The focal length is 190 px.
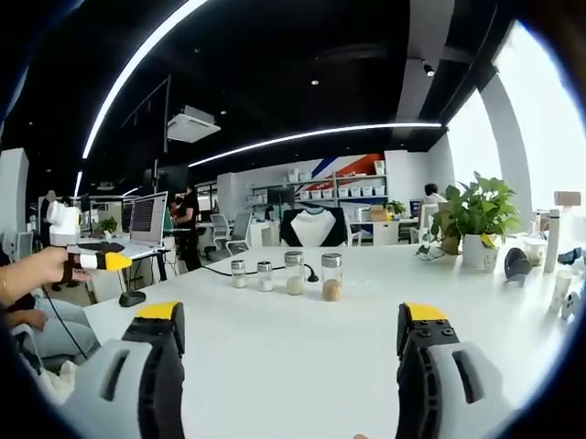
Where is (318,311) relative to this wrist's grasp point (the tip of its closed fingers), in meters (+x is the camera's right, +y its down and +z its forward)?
(0.055, 0.166, 0.291)

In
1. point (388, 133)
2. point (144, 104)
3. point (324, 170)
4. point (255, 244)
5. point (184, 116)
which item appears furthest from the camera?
point (324, 170)

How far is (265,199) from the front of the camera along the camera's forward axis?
5.68 metres

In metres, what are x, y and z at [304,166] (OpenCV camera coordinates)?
(0.410, -1.510, 5.477)

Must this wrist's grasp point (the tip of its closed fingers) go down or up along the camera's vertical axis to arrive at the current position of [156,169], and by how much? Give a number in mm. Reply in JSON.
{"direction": "up", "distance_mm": 302}

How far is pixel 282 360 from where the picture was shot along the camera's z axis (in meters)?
0.25

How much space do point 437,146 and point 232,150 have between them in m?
5.07

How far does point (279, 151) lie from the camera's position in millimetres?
5217

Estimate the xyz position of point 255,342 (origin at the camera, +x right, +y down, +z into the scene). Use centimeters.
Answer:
(-6.7, 23.4, 30.5)

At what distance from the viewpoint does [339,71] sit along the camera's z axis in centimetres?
203.7

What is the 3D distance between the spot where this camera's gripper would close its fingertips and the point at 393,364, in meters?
0.24

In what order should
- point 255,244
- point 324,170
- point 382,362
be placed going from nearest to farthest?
1. point 382,362
2. point 255,244
3. point 324,170

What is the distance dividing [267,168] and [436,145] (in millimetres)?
4861

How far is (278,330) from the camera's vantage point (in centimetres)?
34.7

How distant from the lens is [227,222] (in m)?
3.69

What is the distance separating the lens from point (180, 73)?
165.6 centimetres

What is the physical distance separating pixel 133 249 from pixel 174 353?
33.28 inches

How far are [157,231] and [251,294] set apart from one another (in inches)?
19.53

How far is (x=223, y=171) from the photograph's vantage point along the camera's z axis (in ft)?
19.44

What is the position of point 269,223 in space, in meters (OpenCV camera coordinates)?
(-0.452, 0.108, 4.197)

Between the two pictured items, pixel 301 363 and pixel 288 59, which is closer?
pixel 301 363

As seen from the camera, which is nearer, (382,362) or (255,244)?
(382,362)

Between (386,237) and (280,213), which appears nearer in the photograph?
(386,237)

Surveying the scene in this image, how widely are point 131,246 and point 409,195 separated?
5.30 m

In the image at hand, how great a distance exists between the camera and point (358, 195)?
15.629 feet

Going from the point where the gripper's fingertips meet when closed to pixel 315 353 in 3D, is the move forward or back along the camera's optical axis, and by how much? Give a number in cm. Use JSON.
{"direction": "forward", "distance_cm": 14.0}

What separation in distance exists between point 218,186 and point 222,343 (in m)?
5.94
